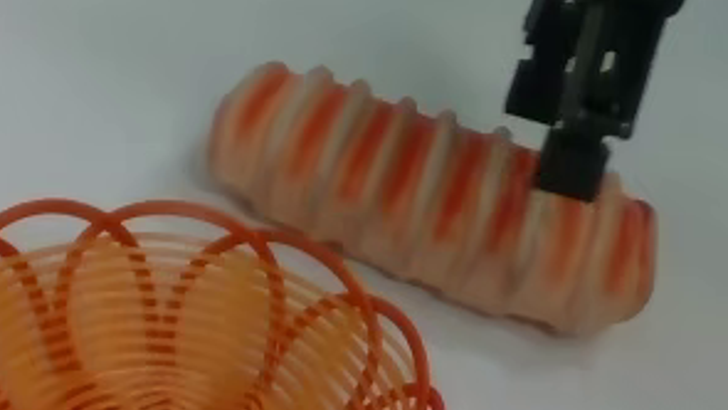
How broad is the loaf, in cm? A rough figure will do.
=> about 5 cm
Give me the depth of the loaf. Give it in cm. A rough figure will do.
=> about 45 cm
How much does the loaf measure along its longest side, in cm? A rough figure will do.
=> about 14 cm
